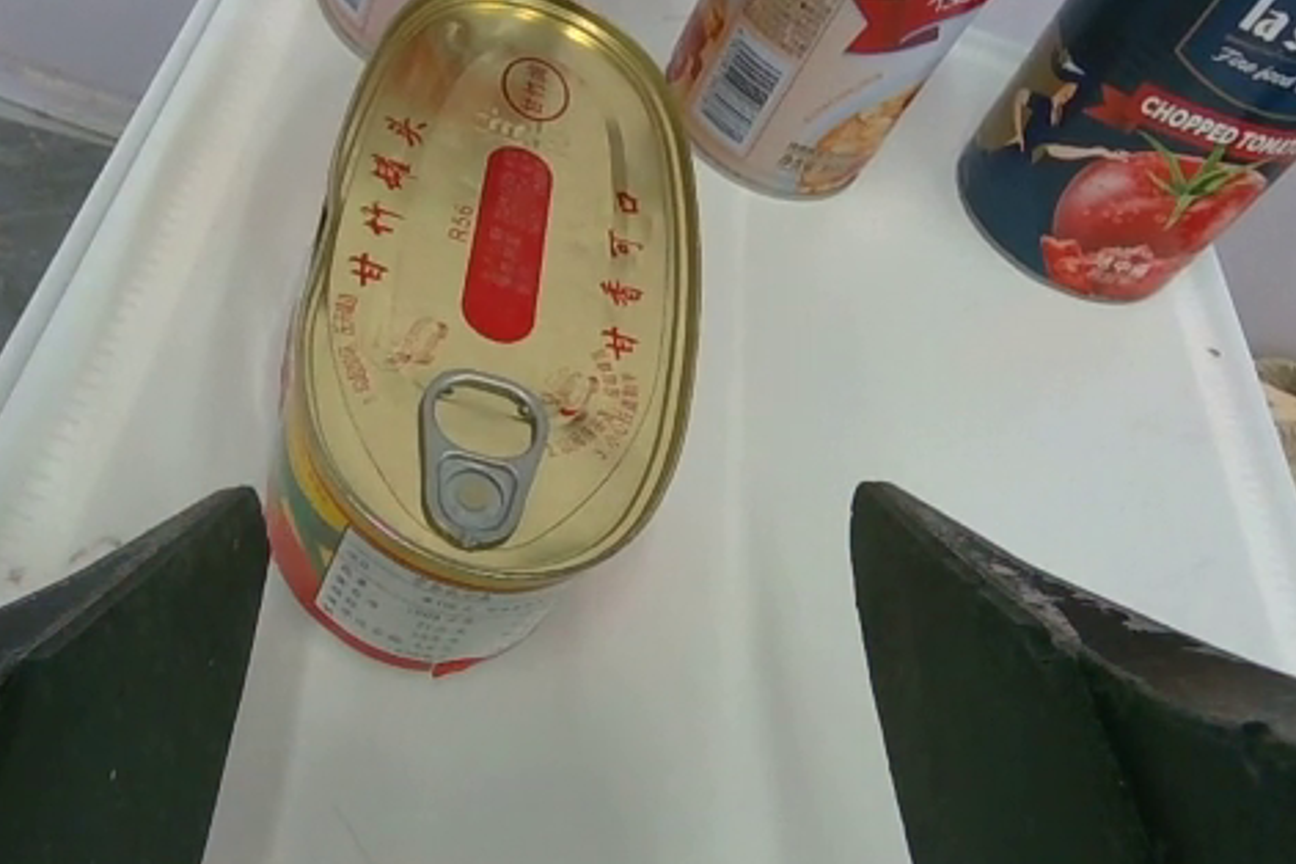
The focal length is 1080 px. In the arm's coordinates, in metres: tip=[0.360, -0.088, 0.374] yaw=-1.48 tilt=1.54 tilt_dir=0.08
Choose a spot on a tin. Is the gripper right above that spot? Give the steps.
Tin: at (488, 364)
Spot straight below the gripper: (515, 568)
Offset right in the image ≈ -0.006 m
Offset up in the image ≈ 0.038 m
Image right, in the arm's axes = (cos(yaw), sin(yaw)) = (cos(-1.48), sin(-1.48)) = (0.091, -0.996)
Image up, in the arm's axes = (-sin(yaw), cos(yaw)) = (0.996, 0.091)
Move = offset right · image right + offset up · image up = -0.006 · (0.091, -0.996) + 0.038 · (0.996, 0.091) = (0.037, 0.009) m
Goal = tip + move = (0.360, -0.088) + (0.037, 0.009) = (0.397, -0.079) m
Distance to move = √(0.037² + 0.009²) = 0.038 m
Lined up (within 0.02 m)? 0.038 ≥ 0.02, so no
